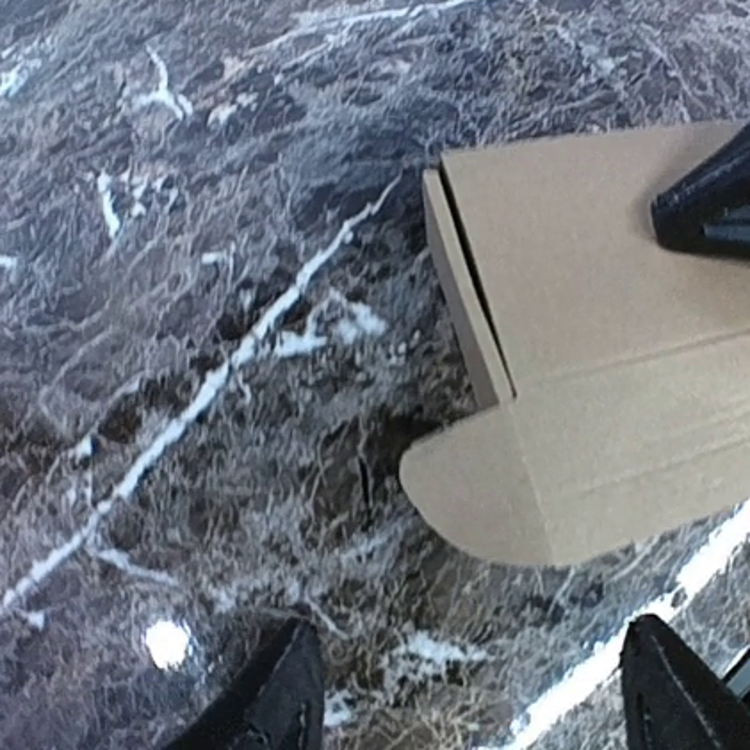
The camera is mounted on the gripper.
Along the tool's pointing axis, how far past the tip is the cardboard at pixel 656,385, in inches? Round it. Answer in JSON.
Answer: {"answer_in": 4}
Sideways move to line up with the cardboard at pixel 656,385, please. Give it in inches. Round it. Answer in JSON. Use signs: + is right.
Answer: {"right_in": 2}
